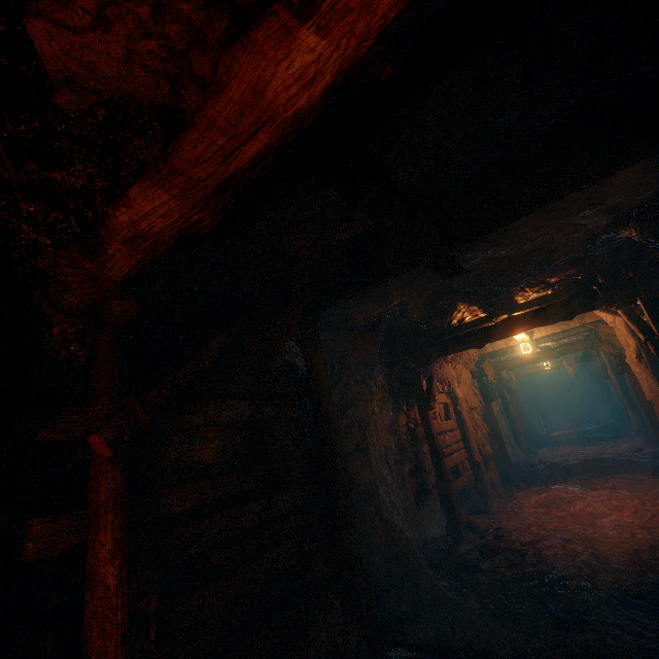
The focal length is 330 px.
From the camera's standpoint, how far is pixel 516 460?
14.1m

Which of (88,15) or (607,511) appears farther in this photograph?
(607,511)

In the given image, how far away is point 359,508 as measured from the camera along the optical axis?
495cm

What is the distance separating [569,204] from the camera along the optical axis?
3.87m

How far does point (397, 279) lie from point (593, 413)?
29.7m

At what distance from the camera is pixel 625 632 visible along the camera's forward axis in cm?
346

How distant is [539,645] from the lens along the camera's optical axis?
356cm

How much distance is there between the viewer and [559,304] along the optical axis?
5715 mm

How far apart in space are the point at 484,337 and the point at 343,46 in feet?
20.2

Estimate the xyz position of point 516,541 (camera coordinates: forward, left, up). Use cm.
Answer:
(605, -343, -389)

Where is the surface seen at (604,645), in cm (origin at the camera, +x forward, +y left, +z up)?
(339, -283, -325)

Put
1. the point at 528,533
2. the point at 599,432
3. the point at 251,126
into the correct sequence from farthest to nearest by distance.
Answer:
1. the point at 599,432
2. the point at 528,533
3. the point at 251,126

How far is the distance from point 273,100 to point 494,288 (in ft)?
19.0

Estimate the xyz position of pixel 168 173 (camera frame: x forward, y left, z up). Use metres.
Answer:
(1.52, 0.74, 0.72)

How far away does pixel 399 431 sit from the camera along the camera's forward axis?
7.07 metres

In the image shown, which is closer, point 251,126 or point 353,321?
point 251,126

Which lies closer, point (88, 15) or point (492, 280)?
point (88, 15)

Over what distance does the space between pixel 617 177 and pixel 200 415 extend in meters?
4.98

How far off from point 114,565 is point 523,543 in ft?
21.5

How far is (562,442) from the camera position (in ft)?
57.7

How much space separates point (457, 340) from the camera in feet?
21.7

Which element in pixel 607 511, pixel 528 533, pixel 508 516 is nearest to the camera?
pixel 528 533

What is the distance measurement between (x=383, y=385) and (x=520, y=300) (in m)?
3.38
